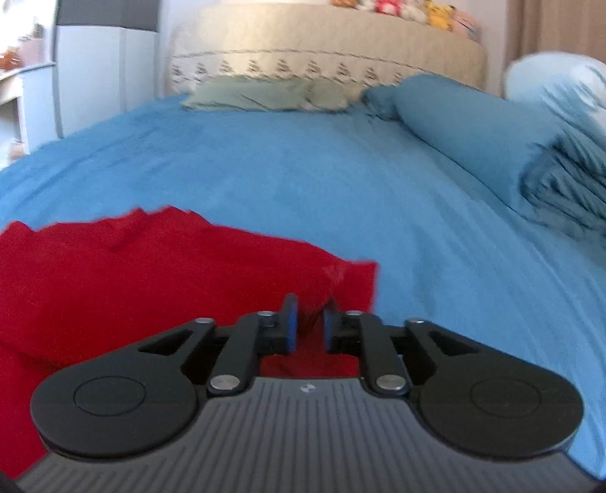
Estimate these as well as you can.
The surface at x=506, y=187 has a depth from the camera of 36.9 cm.
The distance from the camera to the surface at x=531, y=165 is 32.5 cm.
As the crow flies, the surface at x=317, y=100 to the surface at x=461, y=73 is 93.2 cm.
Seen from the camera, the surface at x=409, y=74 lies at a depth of 125.3 cm.
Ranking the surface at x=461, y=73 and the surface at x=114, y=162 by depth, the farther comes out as the surface at x=461, y=73.
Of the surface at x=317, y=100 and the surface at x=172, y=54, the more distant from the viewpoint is the surface at x=172, y=54.
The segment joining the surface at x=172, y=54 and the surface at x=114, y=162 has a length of 127.4 cm.
